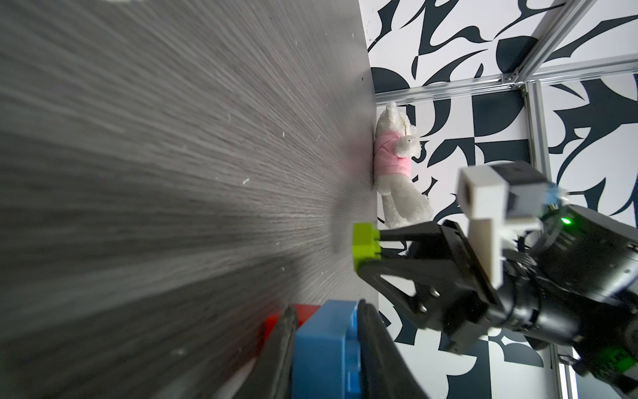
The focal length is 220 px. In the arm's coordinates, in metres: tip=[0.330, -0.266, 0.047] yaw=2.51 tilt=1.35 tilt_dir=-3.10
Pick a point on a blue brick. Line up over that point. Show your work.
Blue brick: pixel (324, 349)
Going straight down, the gripper lands at: (261, 312)
Gap right in the image ≈ -0.017 m, after correcting for the viewing angle (in raw pixels, the point is right of the landing spot)
Gap up in the image ≈ -0.004 m
Image right, in the arm's axes = (cos(yaw), sin(yaw)) = (cos(2.51), sin(2.51)) = (-0.807, 0.590)
Image up, in the arm's axes = (-sin(yaw), cos(yaw)) = (-0.590, -0.807)
Move = gap right * image right + gap up * image up = -0.017 * (-0.807, 0.590) + (-0.004) * (-0.590, -0.807) = (0.016, -0.007) m
Goal = tip + move = (0.330, -0.266) + (0.016, -0.007) = (0.346, -0.273) m
Length of the move = sqrt(0.016^2 + (-0.007)^2) = 0.017 m
Lined up before moving (within 0.02 m)? 0.017 < 0.02, so yes
